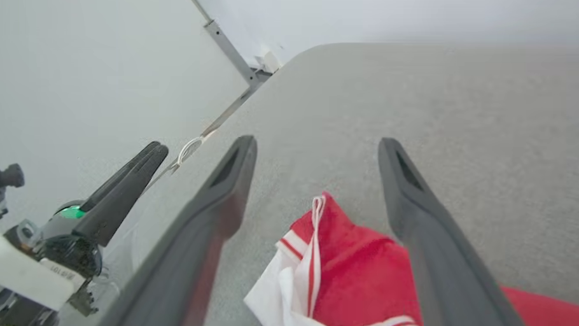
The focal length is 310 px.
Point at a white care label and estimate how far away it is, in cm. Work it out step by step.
Pixel: (51, 265)
Edges: (46, 258), (81, 285)
Size in the image = √((81 - 46)² + (285 - 258)²) = 44 px
Real size ≈ 2.9 cm
Depth = focal length × real size / size in the image = 310 × 2.9 / 44 = 20.4 cm
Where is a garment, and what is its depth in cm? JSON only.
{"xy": [334, 283], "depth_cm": 22.6}
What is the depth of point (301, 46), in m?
1.16
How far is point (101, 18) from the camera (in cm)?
105.6
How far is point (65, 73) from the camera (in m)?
1.02
